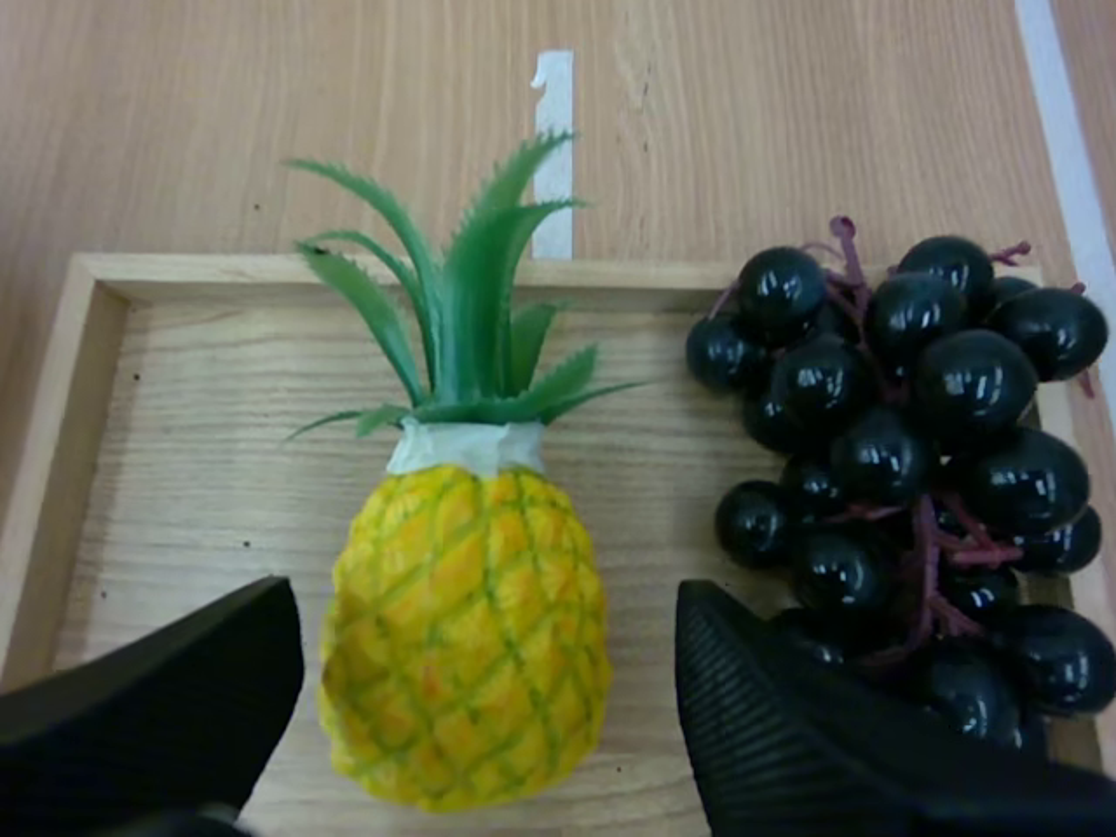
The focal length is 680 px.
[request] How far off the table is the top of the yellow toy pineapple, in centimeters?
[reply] It reaches 7.1 centimeters.
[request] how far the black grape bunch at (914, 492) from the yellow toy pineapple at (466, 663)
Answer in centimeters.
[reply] ~9.3 centimeters
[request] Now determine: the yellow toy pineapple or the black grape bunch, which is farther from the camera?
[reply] The black grape bunch.
